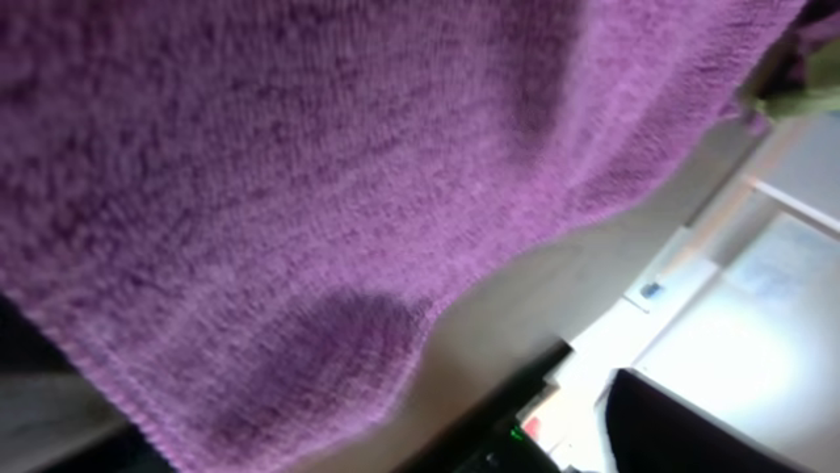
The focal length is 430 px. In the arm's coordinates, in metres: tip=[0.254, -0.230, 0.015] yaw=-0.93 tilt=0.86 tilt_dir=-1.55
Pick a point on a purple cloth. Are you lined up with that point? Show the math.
Purple cloth: at (286, 162)
Going straight down, the gripper lands at: (347, 310)
Error right in the picture ≈ -0.002 m
Error up in the picture ≈ 0.049 m
Picture right, in the arm's axes = (cos(yaw), sin(yaw)) = (cos(-0.93), sin(-0.93)) = (0.598, -0.802)
Picture up, in the arm's axes = (-sin(yaw), cos(yaw)) = (0.802, 0.598)
Move = error right * picture right + error up * picture up = -0.002 * (0.598, -0.802) + 0.049 * (0.802, 0.598) = (0.038, 0.031) m
New position = tip + move = (0.254, -0.230) + (0.038, 0.031) = (0.292, -0.199) m
Distance to move = sqrt(0.038^2 + 0.031^2) = 0.049 m
Lined up (within 0.02 m)? 0.049 >= 0.02, so no
